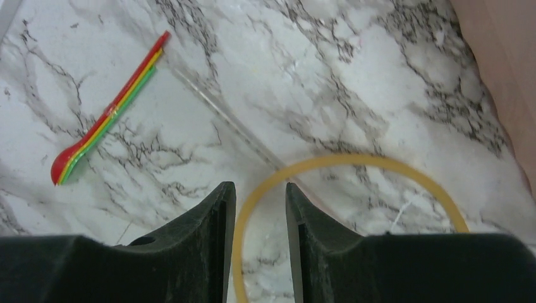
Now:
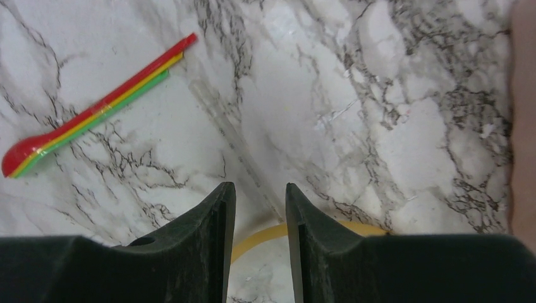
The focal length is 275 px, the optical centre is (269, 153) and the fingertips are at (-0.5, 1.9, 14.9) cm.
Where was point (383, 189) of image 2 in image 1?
[362, 118]
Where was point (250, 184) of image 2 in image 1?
[242, 144]
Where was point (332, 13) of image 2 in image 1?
out of view
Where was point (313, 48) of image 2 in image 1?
[261, 13]
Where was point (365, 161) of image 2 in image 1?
[336, 96]
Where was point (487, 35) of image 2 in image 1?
out of view
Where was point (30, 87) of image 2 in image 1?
[60, 110]
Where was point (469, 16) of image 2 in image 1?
out of view
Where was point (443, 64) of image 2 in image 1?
out of view
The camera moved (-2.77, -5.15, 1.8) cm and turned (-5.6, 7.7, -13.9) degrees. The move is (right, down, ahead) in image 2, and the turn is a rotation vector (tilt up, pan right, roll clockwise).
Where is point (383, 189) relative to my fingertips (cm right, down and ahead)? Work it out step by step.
Match in image 1: (362, 118)
Lens distortion: small
Corrected for the turn = (362, 118) rotated by (5.6, -7.7, 13.9) degrees = (332, 111)
Shift in y = 111 - 189 = -78 px
Pixels from centre = 111 - 153 = -42 px
Depth = (focal length * move down - pixels from centre * move ahead) / shift = (275 * (-5.15) - (-42) * 1.8) / (-78) = (-1416.25 - (-75.6)) / (-78) = -1340.65 / (-78) = 17.2 cm
Right of the camera = (x - centre x) * depth / focal length = (383 - 269) * 17.2 / 275 = 7.1 cm
Down from the camera = (y - centre y) * depth / focal length = (189 - 153) * 17.2 / 275 = 2.3 cm
From the fingertips = (right, down, depth) - fingertips = (7.1, 2.3, 17.2) - (-0.5, 1.9, 14.9) = (7.6, 0.4, 2.3) cm
Is that point where the fingertips would close? no
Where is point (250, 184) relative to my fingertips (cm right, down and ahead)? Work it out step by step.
Match in image 1: (242, 144)
Lens distortion: small
Corrected for the turn = (242, 144) rotated by (5.6, -7.7, 13.9) degrees = (210, 106)
Shift in y = 106 - 184 = -78 px
Pixels from centre = 106 - 153 = -47 px
Depth = (focal length * move down - pixels from centre * move ahead) / shift = (275 * (-5.15) - (-47) * 1.8) / (-78) = (-1416.25 - (-84.6)) / (-78) = -1331.65 / (-78) = 17.1 cm
Right of the camera = (x - centre x) * depth / focal length = (250 - 269) * 17.1 / 275 = -1.2 cm
Down from the camera = (y - centre y) * depth / focal length = (184 - 153) * 17.1 / 275 = 1.9 cm
From the fingertips = (right, down, depth) - fingertips = (-1.2, 1.9, 17.1) - (-0.5, 1.9, 14.9) = (-0.7, 0.0, 2.2) cm
Is that point where the fingertips would close? maybe
